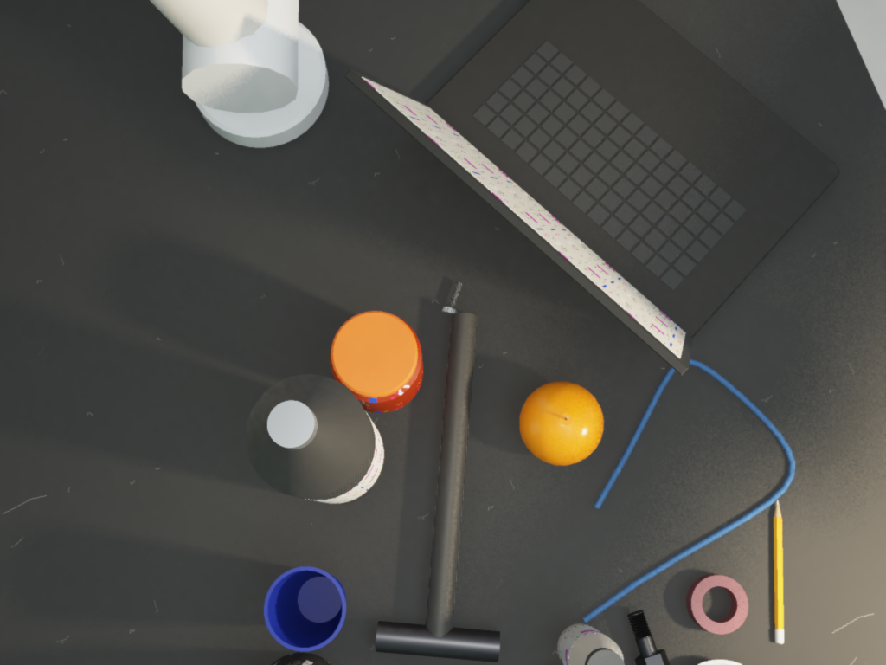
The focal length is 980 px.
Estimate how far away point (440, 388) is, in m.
0.943
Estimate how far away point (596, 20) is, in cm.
100.4
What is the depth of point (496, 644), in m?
0.872
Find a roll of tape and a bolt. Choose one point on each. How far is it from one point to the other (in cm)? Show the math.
Roll of tape: at (736, 603), depth ≈ 88.9 cm
Bolt: at (645, 642), depth ≈ 87.9 cm
Difference in the image plane ≈ 9.0 cm
Depth difference = 88.9 - 87.9 = 1.0 cm
Straight-line distance = sqrt(difference in the image plane^2 + depth difference^2) = sqrt(9.0^2 + 1.0^2) = 9.1 cm
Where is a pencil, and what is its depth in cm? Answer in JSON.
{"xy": [778, 576], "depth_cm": 90.3}
